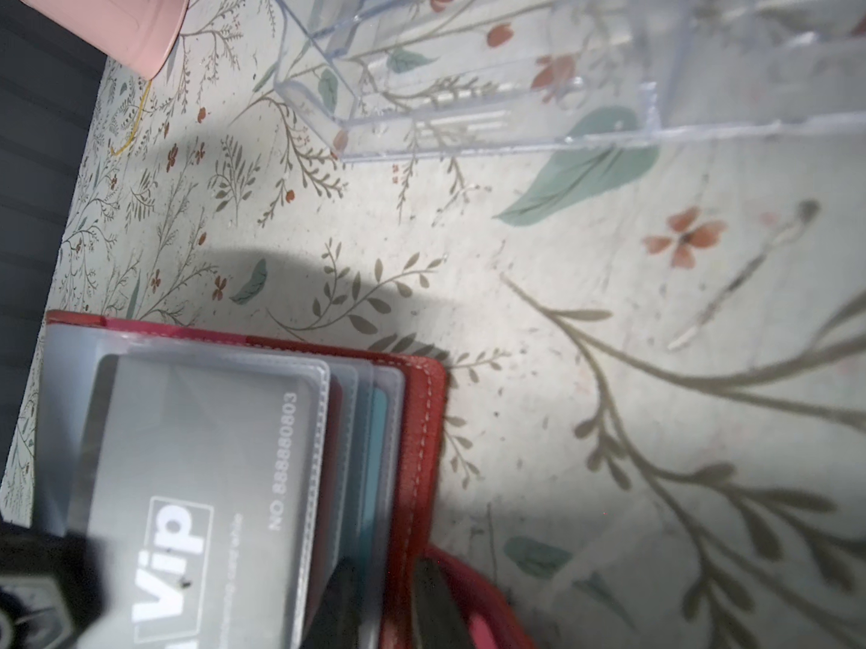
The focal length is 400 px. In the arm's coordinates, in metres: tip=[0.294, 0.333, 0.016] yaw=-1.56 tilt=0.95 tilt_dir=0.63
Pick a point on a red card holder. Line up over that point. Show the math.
Red card holder: at (423, 371)
Where the gripper would land: (394, 584)
Error right in the picture ~ 0.010 m
Error up in the picture ~ 0.046 m
Picture right, in the arm's axes = (cos(yaw), sin(yaw)) = (cos(-1.56), sin(-1.56)) = (0.011, -1.000)
Picture up, in the arm's axes = (-sin(yaw), cos(yaw)) = (1.000, 0.011)
Move = error right * picture right + error up * picture up = 0.010 * (0.011, -1.000) + 0.046 * (1.000, 0.011) = (0.046, -0.009) m
New position = tip + move = (0.294, 0.333) + (0.046, -0.009) = (0.340, 0.324) m
Length of the move = sqrt(0.046**2 + (-0.009)**2) = 0.047 m
Lined up before moving (within 0.02 m)? 0.047 >= 0.02, so no
